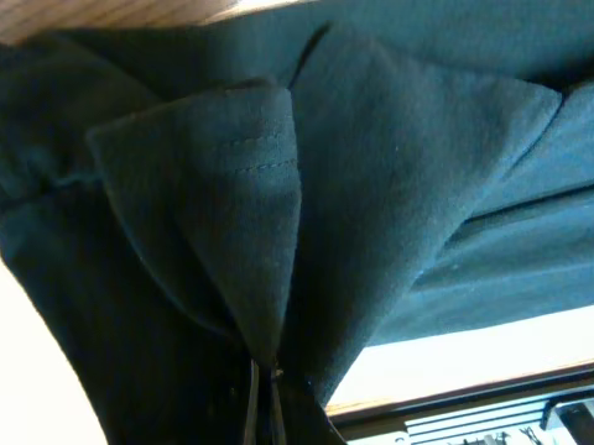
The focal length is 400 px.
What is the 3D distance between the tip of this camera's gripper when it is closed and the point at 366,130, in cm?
14.6

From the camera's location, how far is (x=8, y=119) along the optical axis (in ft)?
0.56

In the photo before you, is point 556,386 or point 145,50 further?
point 556,386

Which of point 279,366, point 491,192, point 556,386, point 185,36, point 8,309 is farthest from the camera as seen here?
point 556,386

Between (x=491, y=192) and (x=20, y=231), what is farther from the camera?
(x=491, y=192)

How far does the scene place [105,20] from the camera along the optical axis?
16.8 cm

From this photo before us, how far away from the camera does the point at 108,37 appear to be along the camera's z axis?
171 millimetres

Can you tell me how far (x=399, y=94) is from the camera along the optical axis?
203mm

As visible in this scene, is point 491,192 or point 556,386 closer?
point 491,192

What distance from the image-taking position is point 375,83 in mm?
200

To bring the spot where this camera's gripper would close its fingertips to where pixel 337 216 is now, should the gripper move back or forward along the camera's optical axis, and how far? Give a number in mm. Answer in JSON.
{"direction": "forward", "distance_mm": 124}

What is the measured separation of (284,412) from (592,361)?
0.43 m

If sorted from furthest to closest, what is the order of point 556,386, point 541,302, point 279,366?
point 556,386, point 541,302, point 279,366

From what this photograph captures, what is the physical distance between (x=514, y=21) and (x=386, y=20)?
60 mm

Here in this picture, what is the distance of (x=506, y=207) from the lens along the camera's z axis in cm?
25.5

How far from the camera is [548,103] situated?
209mm

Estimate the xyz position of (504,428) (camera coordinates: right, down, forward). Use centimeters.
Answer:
(20.1, 20.1, 40.3)

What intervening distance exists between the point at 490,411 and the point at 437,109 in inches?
12.35

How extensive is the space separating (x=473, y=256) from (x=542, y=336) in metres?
0.14

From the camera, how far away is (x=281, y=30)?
0.18 m

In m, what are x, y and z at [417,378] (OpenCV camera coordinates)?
(0.109, 0.142, 0.372)

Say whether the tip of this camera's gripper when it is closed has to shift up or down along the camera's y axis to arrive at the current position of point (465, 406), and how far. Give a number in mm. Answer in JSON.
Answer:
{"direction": "down", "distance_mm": 138}

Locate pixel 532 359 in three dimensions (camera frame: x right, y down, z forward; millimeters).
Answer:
(209, 122, 371)

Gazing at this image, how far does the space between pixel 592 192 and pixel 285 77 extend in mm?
198

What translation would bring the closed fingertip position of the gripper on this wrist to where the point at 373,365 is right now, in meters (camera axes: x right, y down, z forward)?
(0.073, 0.090, 0.258)

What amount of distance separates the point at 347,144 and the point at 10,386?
34.2 centimetres

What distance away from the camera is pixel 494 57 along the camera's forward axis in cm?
20.2
